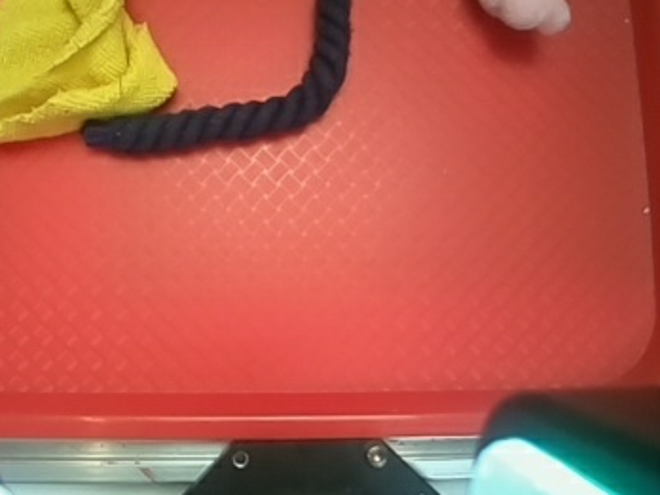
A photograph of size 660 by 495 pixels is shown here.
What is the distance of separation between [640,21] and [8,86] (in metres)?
0.31

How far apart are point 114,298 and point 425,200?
15.4 cm

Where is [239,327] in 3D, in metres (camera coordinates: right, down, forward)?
(-0.041, 0.037, 0.287)

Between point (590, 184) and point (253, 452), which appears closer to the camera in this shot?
point (253, 452)

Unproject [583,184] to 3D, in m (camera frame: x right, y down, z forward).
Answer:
(0.124, -0.031, 0.319)

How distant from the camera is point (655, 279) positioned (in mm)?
319

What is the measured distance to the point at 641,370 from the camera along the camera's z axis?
30.9cm

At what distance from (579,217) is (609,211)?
0.02 meters

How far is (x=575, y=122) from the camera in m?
0.32

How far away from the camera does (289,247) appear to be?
294 mm

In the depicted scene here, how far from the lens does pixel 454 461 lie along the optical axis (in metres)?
0.30

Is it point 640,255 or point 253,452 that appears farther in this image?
point 640,255

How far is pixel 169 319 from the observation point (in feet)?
0.93

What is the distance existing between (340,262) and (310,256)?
0.01 meters

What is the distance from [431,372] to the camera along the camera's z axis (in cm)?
29.8

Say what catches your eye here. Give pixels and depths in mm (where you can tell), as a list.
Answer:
- tray (247, 294): 289 mm
- crumpled yellow cloth (57, 36): 271 mm
- rope (338, 12)

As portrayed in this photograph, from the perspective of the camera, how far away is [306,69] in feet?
0.99

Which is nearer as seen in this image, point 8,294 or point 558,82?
point 8,294
